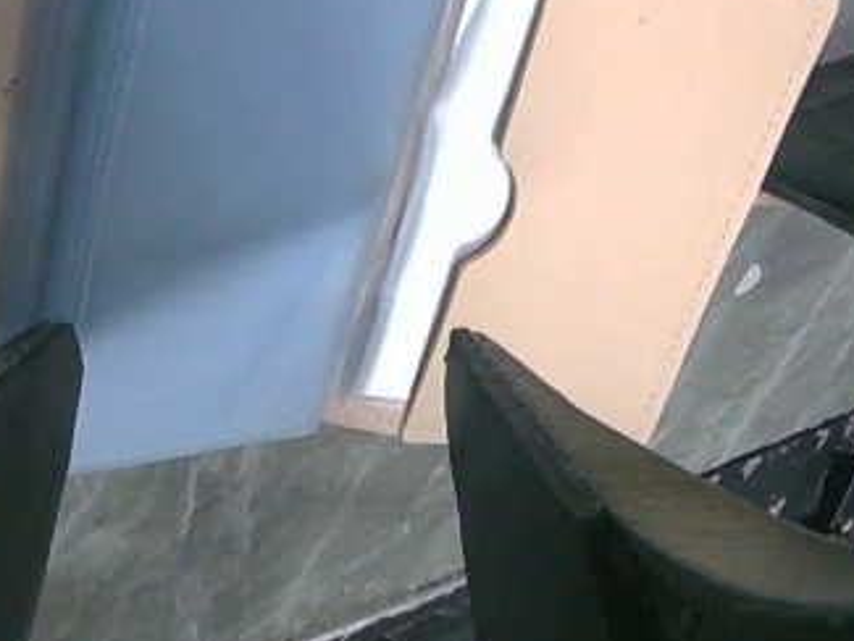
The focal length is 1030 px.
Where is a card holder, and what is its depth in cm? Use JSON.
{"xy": [240, 40], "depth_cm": 14.2}
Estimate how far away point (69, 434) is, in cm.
14.1
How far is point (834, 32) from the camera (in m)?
0.251
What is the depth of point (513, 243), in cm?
18.9
